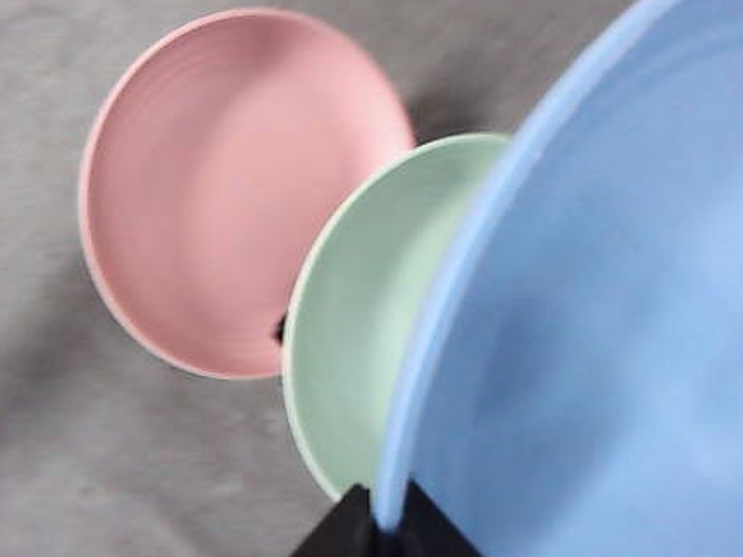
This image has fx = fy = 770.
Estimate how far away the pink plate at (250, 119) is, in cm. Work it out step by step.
True span ≈ 20.0 cm
Opposite edges: (133, 337), (318, 21)
Span in pixels = √((318 - 133)² + (337 - 21)²) = 366 px
Depth = focal length × true span / span in pixels = 770 × 20.0 / 366 = 42.1 cm
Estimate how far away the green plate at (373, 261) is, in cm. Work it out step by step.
True span ≈ 15.1 cm
Opposite edges: (304, 460), (428, 143)
Span in pixels = √((428 - 304)² + (460 - 143)²) = 340 px
Depth = focal length × true span / span in pixels = 770 × 15.1 / 340 = 34.2 cm
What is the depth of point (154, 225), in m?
0.441
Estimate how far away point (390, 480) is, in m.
0.105
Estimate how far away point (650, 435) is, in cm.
15.7
